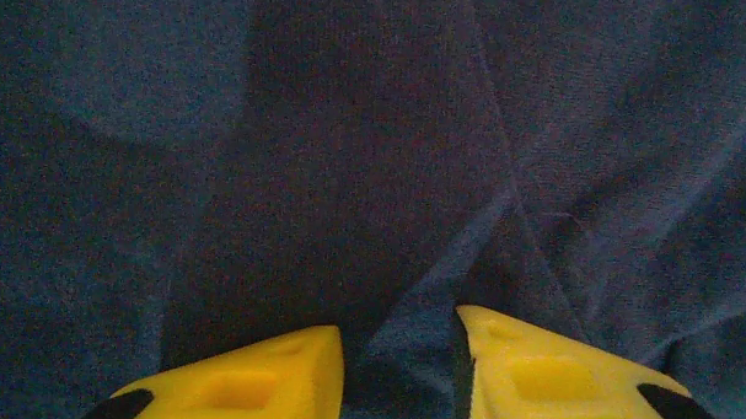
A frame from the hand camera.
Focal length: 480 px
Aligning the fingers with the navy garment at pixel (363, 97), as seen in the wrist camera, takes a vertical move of 4.3cm up.
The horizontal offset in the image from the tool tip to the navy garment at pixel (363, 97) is 0.5cm to the left.
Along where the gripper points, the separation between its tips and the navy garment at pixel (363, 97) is 1.3cm.
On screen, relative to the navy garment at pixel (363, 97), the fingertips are lower.
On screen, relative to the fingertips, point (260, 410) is lower.
